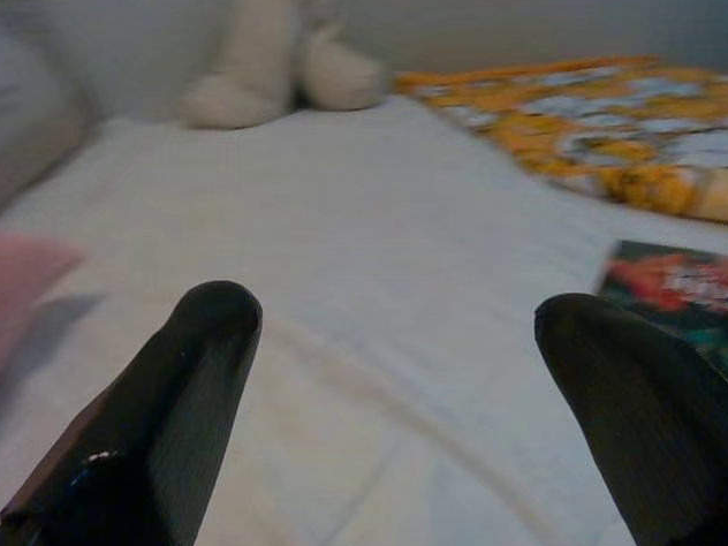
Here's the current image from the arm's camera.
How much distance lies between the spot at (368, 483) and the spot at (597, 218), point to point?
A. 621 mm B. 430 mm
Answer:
B. 430 mm
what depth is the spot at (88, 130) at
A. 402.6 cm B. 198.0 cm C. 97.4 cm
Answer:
C. 97.4 cm
